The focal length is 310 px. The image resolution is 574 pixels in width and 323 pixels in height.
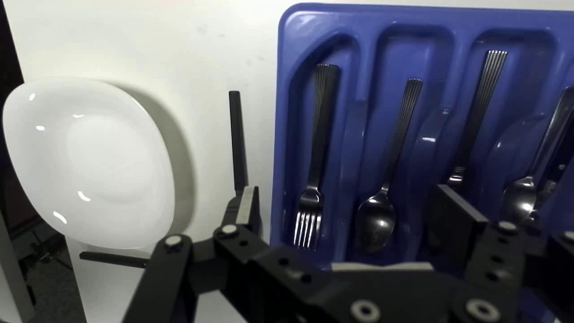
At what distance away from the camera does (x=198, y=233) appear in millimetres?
398

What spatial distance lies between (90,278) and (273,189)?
364mm

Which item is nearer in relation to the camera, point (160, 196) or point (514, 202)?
point (514, 202)

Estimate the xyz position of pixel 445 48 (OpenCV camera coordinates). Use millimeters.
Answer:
(130, -90, 243)

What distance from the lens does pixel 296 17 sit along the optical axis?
24.3 centimetres

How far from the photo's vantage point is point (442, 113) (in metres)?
0.257

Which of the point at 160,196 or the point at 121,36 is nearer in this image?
the point at 121,36

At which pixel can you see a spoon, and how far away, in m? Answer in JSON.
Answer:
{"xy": [377, 220], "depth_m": 0.322}

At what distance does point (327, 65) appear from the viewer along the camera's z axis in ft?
0.933

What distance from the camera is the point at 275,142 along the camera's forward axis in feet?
0.939

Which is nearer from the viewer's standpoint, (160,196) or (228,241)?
(228,241)

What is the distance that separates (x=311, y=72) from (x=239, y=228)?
0.211 meters

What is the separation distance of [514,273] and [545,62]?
0.738 ft

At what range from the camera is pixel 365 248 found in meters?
0.333

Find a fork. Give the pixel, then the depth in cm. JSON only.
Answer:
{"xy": [310, 211], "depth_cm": 33.6}

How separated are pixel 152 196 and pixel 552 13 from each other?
0.418m

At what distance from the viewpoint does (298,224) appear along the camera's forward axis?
341 millimetres

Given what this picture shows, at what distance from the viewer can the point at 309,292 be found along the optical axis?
7.7 centimetres

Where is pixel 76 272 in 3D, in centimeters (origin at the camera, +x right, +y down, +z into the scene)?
(-31.7, 17.3, 47.4)
